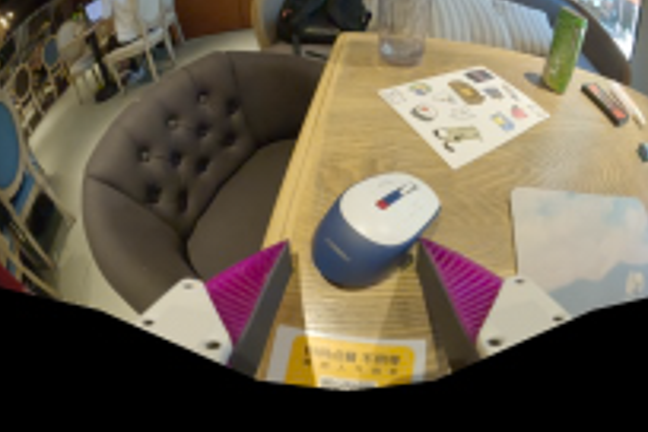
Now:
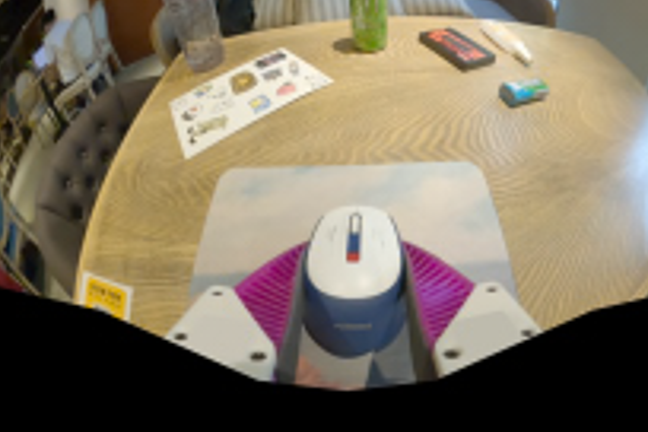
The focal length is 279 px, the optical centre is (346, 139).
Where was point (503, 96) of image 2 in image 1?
[640, 153]
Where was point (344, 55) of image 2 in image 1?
[540, 90]
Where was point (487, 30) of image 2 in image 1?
[614, 91]
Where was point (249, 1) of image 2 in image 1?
[359, 0]
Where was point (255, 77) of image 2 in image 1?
[478, 91]
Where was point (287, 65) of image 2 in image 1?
[500, 86]
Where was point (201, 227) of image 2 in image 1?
[510, 248]
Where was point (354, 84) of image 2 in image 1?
[564, 122]
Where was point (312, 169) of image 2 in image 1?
[576, 195]
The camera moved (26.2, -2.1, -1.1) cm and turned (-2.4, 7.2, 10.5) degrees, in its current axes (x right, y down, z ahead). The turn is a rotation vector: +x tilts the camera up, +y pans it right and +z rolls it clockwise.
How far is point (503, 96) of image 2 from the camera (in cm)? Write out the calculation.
In image 1: (640, 153)
Lens distortion: too large to triangulate
Depth by eye ≈ 32.3 cm
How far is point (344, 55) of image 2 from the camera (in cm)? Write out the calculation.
In image 1: (540, 90)
Lens distortion: too large to triangulate
Depth by eye ≈ 42.3 cm
